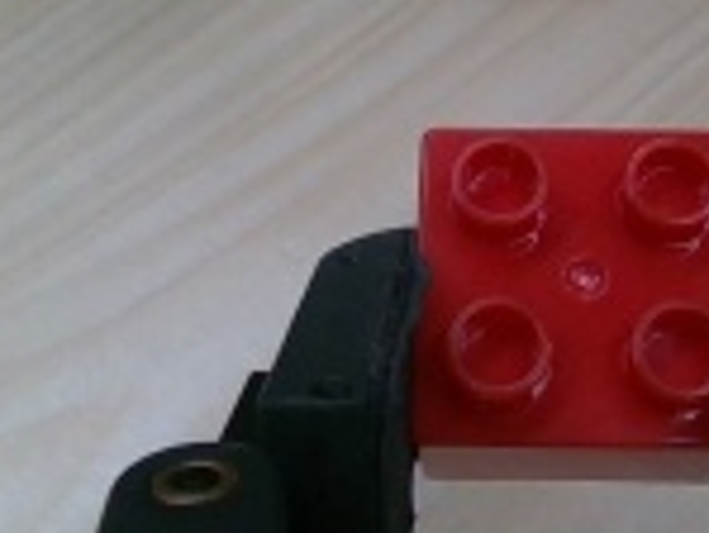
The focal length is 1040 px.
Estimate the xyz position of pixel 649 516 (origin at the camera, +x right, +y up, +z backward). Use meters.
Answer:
(0.046, -0.039, -0.158)

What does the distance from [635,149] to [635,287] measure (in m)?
0.015

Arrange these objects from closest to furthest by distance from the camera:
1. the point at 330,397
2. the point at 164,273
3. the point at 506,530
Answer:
the point at 330,397 → the point at 506,530 → the point at 164,273

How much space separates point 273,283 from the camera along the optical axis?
0.612 feet

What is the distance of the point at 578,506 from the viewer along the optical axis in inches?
6.31

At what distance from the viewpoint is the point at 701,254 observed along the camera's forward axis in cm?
9.5

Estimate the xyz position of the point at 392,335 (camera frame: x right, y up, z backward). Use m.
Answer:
(0.003, -0.006, -0.086)

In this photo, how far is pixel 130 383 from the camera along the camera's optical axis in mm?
182

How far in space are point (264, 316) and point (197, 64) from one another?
58mm

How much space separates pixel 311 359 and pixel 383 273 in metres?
0.016

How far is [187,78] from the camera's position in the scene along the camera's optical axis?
210mm

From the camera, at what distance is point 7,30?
0.222m

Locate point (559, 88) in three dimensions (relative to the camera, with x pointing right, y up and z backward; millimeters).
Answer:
(40, 34, -196)

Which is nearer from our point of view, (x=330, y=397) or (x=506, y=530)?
(x=330, y=397)

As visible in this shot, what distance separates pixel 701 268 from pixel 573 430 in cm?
2.0

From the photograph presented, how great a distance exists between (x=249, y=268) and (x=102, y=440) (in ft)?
0.125

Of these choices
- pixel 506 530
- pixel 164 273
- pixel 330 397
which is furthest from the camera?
pixel 164 273

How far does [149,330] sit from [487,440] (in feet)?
0.349

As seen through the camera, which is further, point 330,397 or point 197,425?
point 197,425

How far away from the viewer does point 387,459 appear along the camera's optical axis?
7.7cm

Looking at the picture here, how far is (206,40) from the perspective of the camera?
214 mm

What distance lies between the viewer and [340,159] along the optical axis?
7.72 inches
